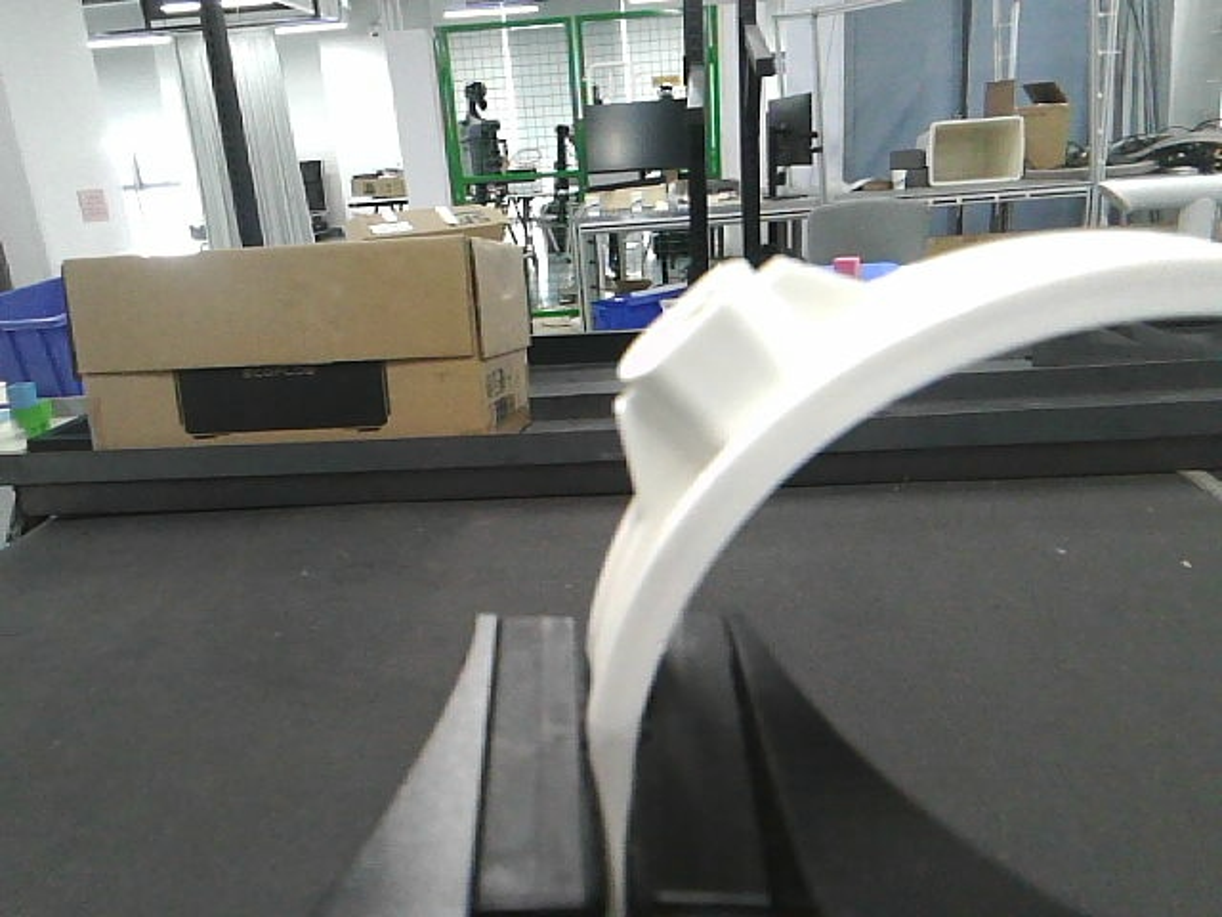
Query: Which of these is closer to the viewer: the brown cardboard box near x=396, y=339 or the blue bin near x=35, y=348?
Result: brown cardboard box
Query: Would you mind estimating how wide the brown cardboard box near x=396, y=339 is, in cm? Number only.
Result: 21.4
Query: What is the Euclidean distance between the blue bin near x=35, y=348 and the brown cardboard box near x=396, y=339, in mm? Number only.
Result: 979
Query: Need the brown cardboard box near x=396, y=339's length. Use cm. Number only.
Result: 50.6
